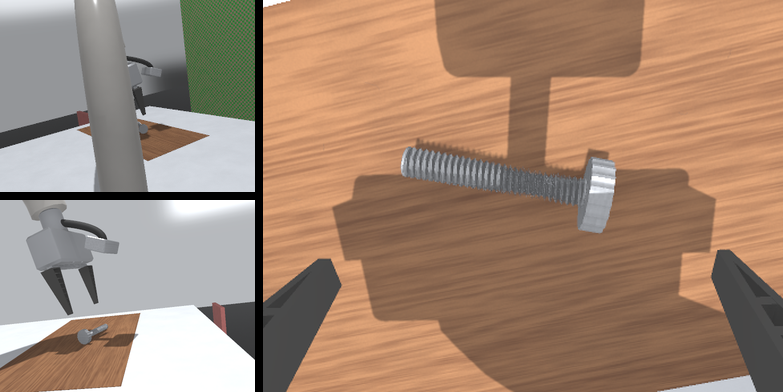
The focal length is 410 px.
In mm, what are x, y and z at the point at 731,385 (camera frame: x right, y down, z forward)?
(107, 97, 202)

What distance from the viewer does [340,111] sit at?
0.171 metres

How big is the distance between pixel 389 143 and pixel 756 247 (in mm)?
165

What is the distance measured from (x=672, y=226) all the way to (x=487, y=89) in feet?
0.320

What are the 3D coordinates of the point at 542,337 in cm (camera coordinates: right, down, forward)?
(1.0, 6.9, 20.0)

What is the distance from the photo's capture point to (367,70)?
0.542 ft

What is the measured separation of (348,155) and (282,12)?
5.5 cm

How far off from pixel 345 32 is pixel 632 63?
109mm

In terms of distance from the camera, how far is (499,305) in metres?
0.195

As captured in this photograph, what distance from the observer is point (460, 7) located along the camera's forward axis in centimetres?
15.5

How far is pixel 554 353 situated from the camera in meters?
0.202

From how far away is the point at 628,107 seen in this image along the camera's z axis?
16.1cm

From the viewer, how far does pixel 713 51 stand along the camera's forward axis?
15.1cm

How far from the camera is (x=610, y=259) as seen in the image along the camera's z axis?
183 millimetres

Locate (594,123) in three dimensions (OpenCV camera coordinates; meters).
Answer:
(0.029, -0.029, 0.164)

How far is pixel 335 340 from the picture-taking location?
0.685 ft
